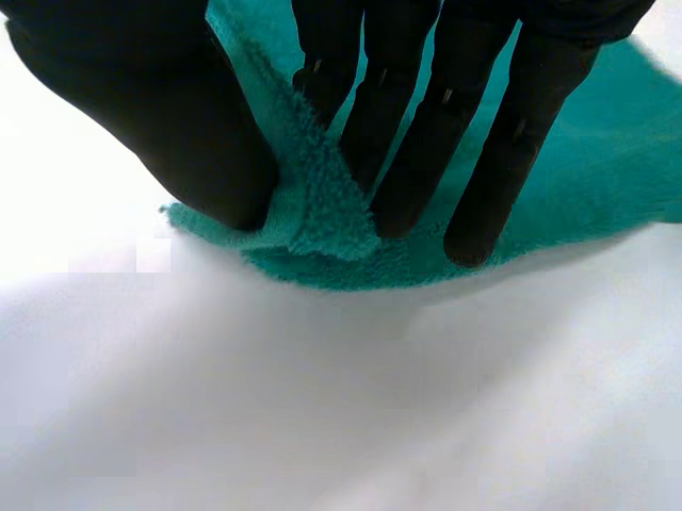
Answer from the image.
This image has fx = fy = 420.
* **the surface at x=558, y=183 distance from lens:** 21.9 centimetres
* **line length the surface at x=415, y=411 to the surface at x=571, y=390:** 8.4 centimetres
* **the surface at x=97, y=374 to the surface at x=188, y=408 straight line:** 4.3 centimetres
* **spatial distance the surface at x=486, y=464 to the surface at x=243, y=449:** 11.6 centimetres
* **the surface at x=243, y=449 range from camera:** 18.9 centimetres
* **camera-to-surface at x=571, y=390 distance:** 21.3 centimetres
